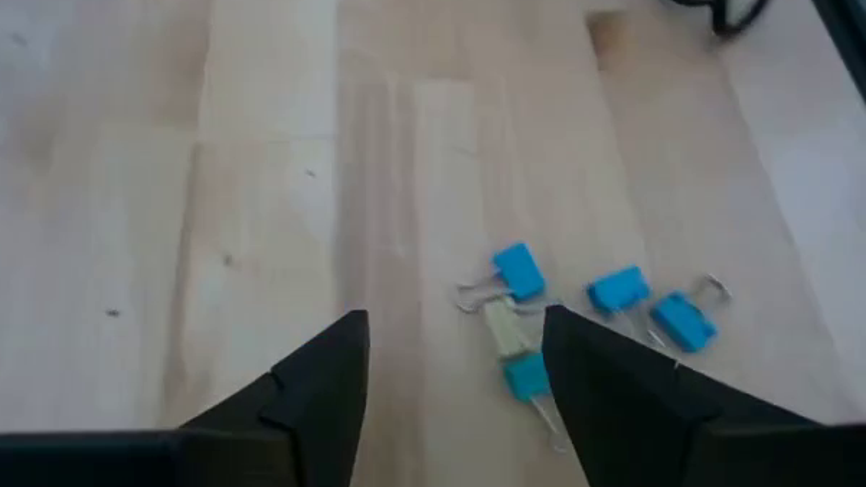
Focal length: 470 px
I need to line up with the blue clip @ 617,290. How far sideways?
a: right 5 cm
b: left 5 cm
a
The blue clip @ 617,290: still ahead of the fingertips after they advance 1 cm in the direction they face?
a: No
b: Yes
b
